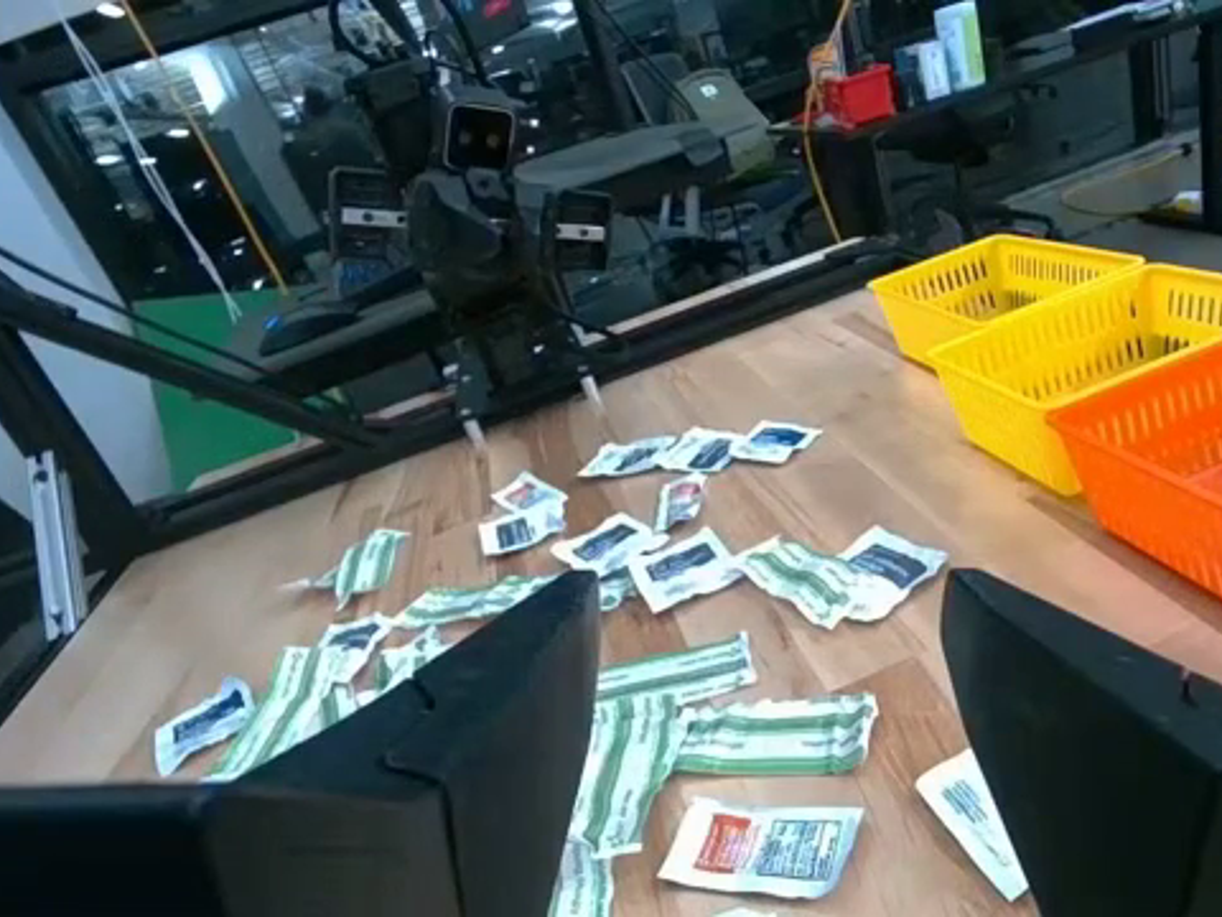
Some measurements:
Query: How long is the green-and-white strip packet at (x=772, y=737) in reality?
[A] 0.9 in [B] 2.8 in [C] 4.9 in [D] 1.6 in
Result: [B]
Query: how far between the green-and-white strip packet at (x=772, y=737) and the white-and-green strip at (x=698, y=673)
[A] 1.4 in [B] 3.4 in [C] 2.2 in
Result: [C]
